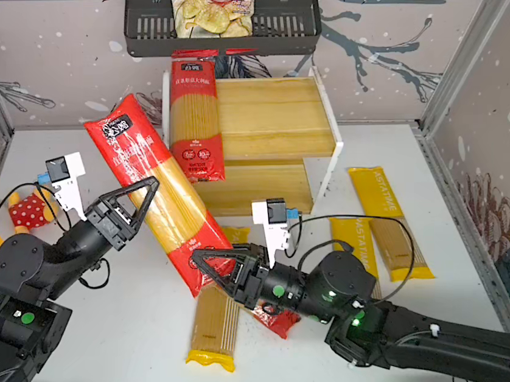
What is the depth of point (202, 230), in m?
0.62
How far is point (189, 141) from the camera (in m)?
0.71
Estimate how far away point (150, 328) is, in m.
0.89
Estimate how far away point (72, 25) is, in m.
1.04
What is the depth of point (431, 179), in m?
1.12
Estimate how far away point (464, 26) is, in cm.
104.5
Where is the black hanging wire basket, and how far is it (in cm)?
(287, 22), 95.9 cm
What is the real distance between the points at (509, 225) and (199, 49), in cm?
77.0
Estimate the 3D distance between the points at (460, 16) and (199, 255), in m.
0.87
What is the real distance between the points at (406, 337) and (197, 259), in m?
0.28
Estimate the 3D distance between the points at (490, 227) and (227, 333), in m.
0.67
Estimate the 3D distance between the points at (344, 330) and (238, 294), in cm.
13.9
